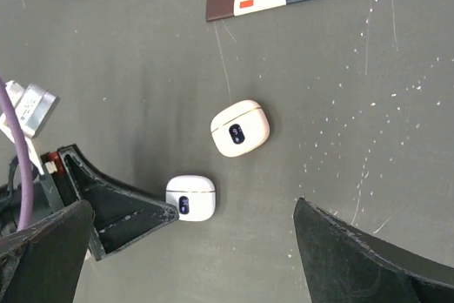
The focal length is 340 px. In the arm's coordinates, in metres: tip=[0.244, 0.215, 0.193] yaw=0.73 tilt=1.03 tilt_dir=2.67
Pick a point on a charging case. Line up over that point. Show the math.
Charging case: at (190, 193)
Where the gripper would land: (297, 193)
Error right in the image ≈ -0.098 m
Error up in the image ≈ -0.003 m
Image right, in the arm's axes = (cos(yaw), sin(yaw)) = (cos(0.73), sin(0.73)) = (0.745, 0.667)
Image up, in the arm's axes = (-sin(yaw), cos(yaw)) = (-0.667, 0.745)
Move = error right × image right + error up × image up = -0.098 × (0.745, 0.667) + (-0.003) × (-0.667, 0.745) = (-0.071, -0.068) m
Target = tip + move = (0.244, 0.215) + (-0.071, -0.068) = (0.173, 0.147) m
Distance to move = √((-0.071)² + (-0.068)²) = 0.098 m
Already lined up (within 0.02 m)? 0.098 ≥ 0.02, so no
